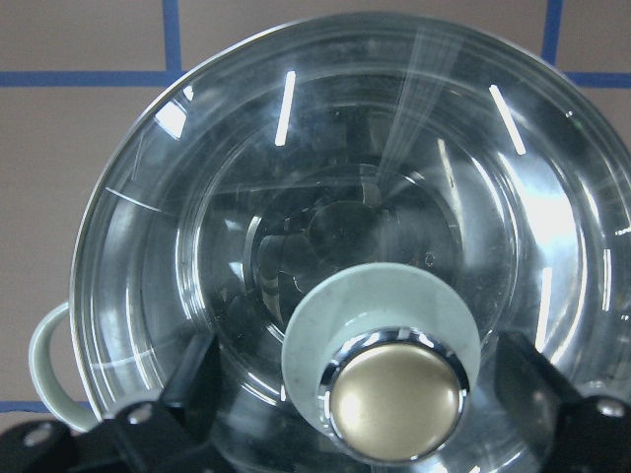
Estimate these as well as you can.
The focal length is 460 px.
Is the spot at (436, 342) less than 300 mm from the camera?
a: No
b: Yes
b
The spot at (412, 325) and the spot at (56, 225): how much farther off is the second one?
a: 183 mm
b: 292 mm
c: 467 mm
a
What's the distance to the spot at (287, 363) from the camera position?
a: 78 mm
b: 159 mm
b
What distance separates the spot at (287, 363) from the spot at (412, 325)?
a: 48 mm
b: 92 mm
a
